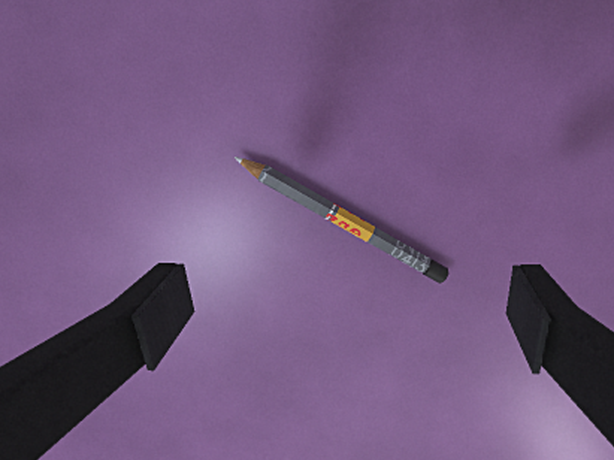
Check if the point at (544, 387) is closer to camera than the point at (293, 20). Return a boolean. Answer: false
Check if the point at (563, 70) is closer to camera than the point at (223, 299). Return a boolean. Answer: true
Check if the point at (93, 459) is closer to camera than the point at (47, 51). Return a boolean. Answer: false
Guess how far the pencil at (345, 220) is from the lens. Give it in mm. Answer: 172 millimetres
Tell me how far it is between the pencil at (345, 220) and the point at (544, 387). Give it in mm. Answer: 139 millimetres
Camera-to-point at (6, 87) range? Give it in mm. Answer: 181 millimetres
